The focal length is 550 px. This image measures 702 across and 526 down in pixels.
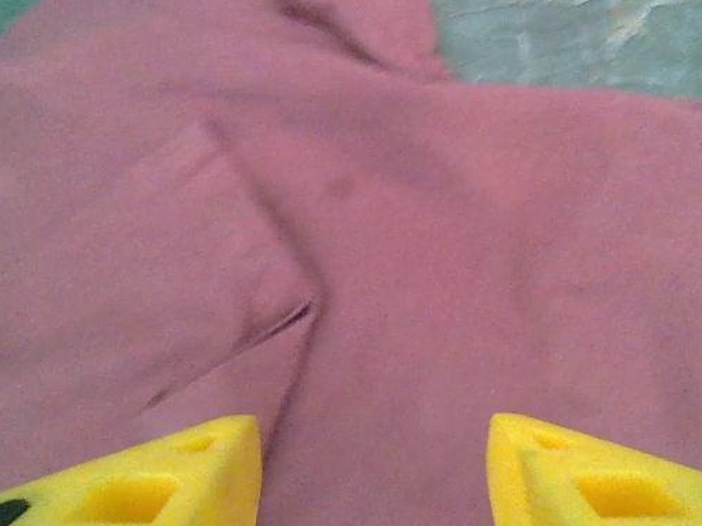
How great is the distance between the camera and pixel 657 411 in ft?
0.58

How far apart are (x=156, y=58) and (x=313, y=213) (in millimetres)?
105

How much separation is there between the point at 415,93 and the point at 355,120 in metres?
0.03

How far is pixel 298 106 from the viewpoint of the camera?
0.732 ft

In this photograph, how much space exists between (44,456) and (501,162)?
20.3cm

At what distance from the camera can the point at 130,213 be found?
0.744ft

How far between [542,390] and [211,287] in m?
0.12

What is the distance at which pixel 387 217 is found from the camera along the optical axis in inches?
8.12

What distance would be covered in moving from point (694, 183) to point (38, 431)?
25.8 centimetres

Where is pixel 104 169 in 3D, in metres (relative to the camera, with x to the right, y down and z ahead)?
(-0.104, -0.040, 0.234)

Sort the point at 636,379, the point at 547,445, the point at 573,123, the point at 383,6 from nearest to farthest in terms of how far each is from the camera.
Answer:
the point at 547,445 → the point at 636,379 → the point at 573,123 → the point at 383,6

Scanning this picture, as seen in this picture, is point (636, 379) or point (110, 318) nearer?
point (636, 379)

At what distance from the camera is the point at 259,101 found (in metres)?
0.23

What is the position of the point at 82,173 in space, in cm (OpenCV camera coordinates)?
(-11.4, -3.8, 23.5)

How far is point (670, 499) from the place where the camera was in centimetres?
6.5

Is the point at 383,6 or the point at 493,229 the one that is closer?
the point at 493,229

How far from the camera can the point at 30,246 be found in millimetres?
232

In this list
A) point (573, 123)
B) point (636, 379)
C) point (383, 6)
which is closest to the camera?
point (636, 379)

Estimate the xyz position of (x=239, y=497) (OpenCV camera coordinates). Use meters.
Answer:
(-0.016, 0.034, 0.083)

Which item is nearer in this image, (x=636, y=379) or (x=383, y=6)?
(x=636, y=379)

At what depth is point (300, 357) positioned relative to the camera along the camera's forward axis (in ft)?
0.66

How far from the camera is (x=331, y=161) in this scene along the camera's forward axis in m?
0.21

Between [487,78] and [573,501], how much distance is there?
0.591 ft
